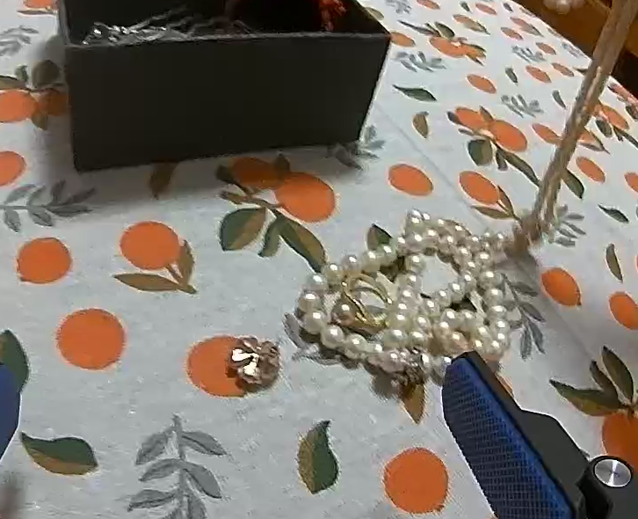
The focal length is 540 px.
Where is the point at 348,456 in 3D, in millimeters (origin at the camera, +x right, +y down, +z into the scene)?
(10, 57, 151)

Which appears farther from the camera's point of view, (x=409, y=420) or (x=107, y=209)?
(x=107, y=209)

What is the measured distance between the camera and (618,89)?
39.4 centimetres

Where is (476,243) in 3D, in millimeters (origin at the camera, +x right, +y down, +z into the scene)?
(67, -6, 221)

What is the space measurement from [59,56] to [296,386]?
209 millimetres

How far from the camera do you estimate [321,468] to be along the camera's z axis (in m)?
0.15

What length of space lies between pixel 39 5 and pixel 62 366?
25.1 cm

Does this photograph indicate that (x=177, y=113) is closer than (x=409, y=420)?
No

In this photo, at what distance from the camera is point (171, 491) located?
13.1 centimetres

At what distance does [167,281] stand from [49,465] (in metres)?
0.07

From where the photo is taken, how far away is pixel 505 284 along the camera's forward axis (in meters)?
0.21

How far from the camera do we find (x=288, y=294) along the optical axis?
0.602 ft

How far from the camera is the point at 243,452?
0.472 feet

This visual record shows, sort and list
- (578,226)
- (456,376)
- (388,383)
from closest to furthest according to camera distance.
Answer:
(456,376) → (388,383) → (578,226)

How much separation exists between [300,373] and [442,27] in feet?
1.01

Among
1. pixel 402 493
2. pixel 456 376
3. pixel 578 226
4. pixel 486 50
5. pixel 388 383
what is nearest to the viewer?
pixel 456 376

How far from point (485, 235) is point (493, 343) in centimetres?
6.4

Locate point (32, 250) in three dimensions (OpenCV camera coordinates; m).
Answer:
(-0.098, -0.002, 0.167)

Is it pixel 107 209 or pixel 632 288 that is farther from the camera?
pixel 632 288

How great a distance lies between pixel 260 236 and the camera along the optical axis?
0.648 feet

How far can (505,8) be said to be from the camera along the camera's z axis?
45.0cm

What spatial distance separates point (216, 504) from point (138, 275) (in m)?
0.08

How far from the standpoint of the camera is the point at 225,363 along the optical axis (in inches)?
6.33
